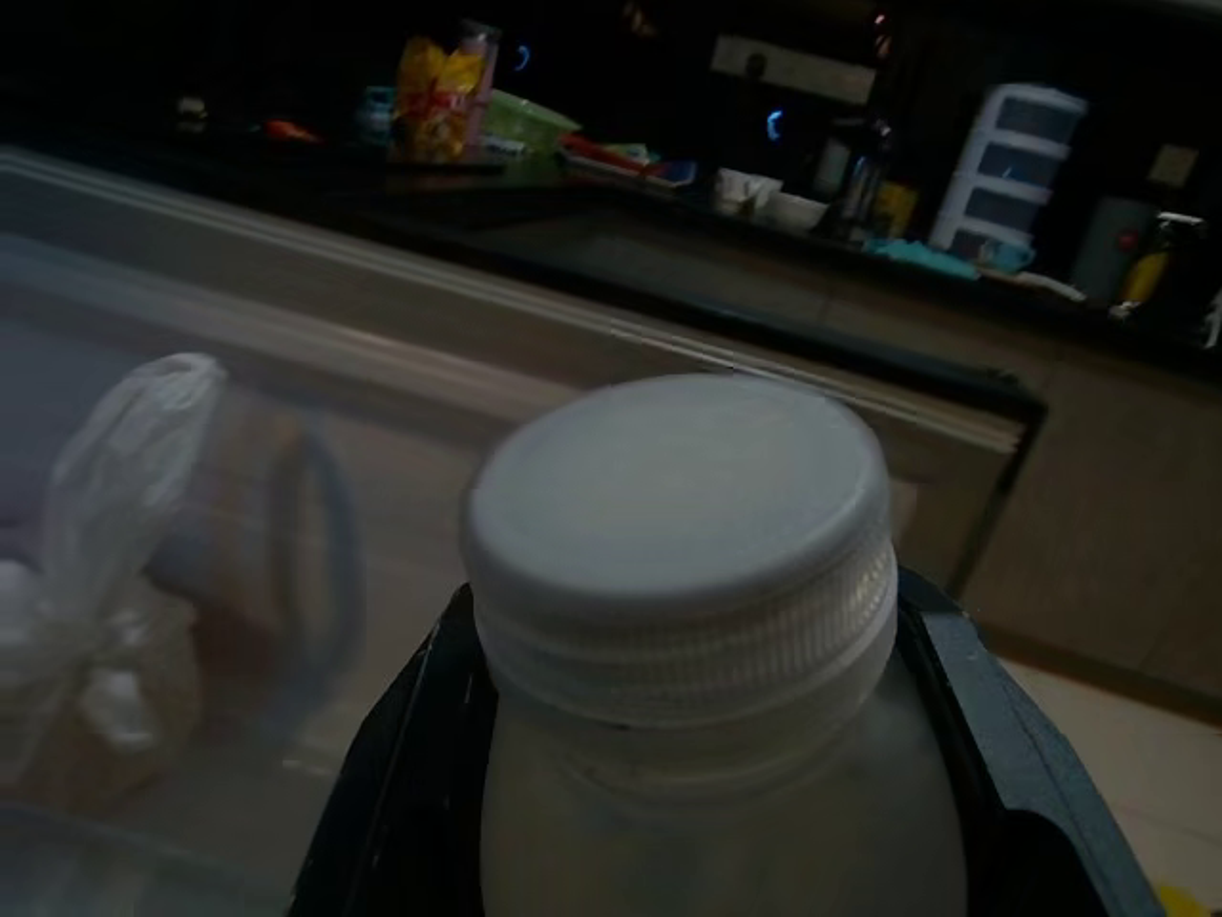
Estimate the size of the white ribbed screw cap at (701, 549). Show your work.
Real size ≈ 3.8 cm
Edge pixels: (468, 571), (888, 532)
Size in the image = √((888 − 468)² + (571 − 532)²) = 422 px
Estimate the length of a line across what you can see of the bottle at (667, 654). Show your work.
Real size ≈ 3.7 cm
Edge pixels: (488, 664), (893, 642)
Size in the image = √((893 − 488)² + (664 − 642)²) = 406 px
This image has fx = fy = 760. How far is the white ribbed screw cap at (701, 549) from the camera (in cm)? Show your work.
Depth = focal length × real size / size in the image = 760 × 3.8 / 422 = 6.8 cm
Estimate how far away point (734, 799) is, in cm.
6.6
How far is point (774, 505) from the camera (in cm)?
6.4
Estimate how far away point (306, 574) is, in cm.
25.4
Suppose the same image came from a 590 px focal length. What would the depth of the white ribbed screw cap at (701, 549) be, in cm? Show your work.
Depth = focal length × real size / size in the image = 590 × 3.8 / 422 = 5.3 cm
